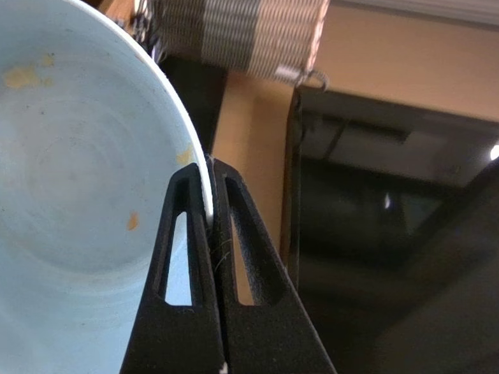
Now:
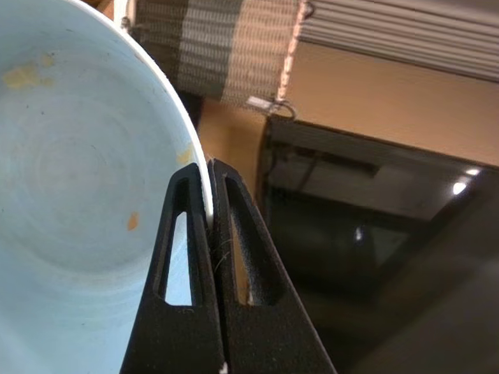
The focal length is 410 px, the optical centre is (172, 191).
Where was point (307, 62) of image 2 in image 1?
[339, 26]
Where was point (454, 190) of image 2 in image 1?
[492, 155]
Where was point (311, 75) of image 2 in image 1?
[341, 38]
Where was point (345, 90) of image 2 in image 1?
[377, 53]
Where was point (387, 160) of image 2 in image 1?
[418, 125]
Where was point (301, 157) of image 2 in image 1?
[328, 125]
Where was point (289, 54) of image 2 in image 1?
[319, 20]
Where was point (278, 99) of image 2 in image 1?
[307, 69]
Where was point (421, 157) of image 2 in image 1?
[457, 122]
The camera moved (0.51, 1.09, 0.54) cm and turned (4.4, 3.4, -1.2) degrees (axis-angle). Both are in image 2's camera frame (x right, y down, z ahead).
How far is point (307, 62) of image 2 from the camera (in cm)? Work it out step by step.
In image 1: (339, 26)
Lens distortion: small
With the camera's turn undone = (339, 26) rotated by (-4.4, -3.4, 1.2) degrees = (310, 68)
Disparity in y = 68 - 62 = 6 px, too small to triangulate
Depth by eye ≈ 141.0 cm
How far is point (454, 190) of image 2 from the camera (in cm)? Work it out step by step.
In image 1: (492, 155)
Lens distortion: small
With the camera's turn undone = (492, 155) rotated by (-4.4, -3.4, 1.2) degrees = (454, 194)
Disparity in y = 194 - 190 = 4 px, too small to triangulate
Depth by eye ≈ 99.1 cm
